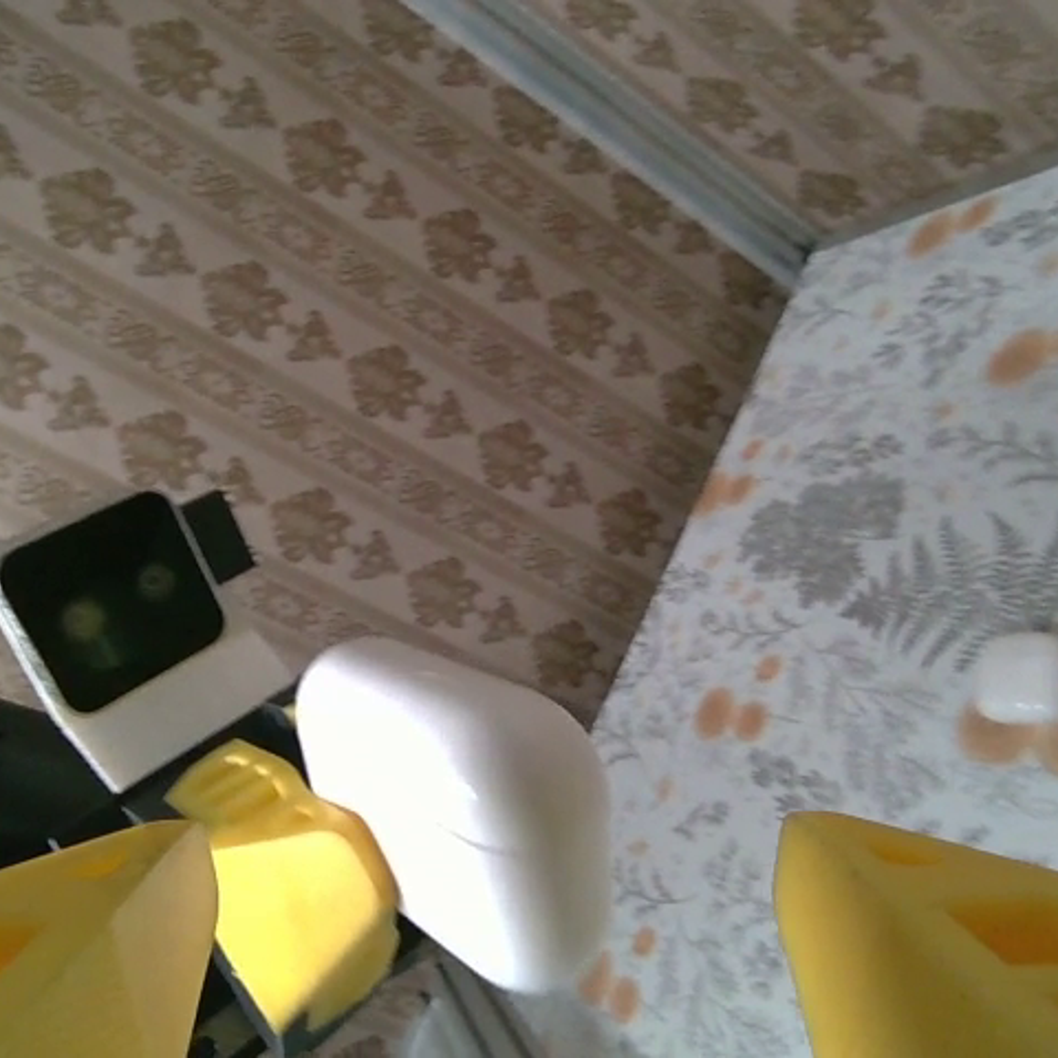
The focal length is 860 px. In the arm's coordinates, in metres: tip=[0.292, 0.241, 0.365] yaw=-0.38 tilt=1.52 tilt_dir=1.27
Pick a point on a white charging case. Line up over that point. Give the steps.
White charging case: pixel (474, 783)
Where the gripper would land: right of the picture
Gap right in the picture ≈ -0.003 m
Gap up in the picture ≈ 0.012 m
Picture right, in the arm's axes = (cos(yaw), sin(yaw)) = (cos(-0.38), sin(-0.38)) = (0.929, -0.371)
Picture up, in the arm's axes = (-sin(yaw), cos(yaw)) = (0.371, 0.929)
Move = gap right × picture right + gap up × picture up = -0.003 × (0.929, -0.371) + 0.012 × (0.371, 0.929) = (0.002, 0.012) m
New position = tip + move = (0.292, 0.241) + (0.002, 0.012) = (0.294, 0.253) m
Length of the move = √(0.002² + 0.012²) = 0.012 m
Lined up before moving (within 0.02 m)? 0.012 < 0.02, so yes
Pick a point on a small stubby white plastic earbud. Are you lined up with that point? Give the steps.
Small stubby white plastic earbud: pixel (1023, 666)
Where the gripper would land: right of the picture
Gap right in the picture ≈ -0.013 m
Gap up in the picture ≈ 0.256 m
Picture right, in the arm's axes = (cos(yaw), sin(yaw)) = (cos(-0.38), sin(-0.38)) = (0.929, -0.371)
Picture up, in the arm's axes = (-sin(yaw), cos(yaw)) = (0.371, 0.929)
Move = gap right × picture right + gap up × picture up = -0.013 × (0.929, -0.371) + 0.256 × (0.371, 0.929) = (0.083, 0.243) m
New position = tip + move = (0.292, 0.241) + (0.083, 0.243) = (0.375, 0.484) m
Length of the move = √(0.083² + 0.243²) = 0.257 m
Lined up (within 0.02 m)? 0.257 ≥ 0.02, so no
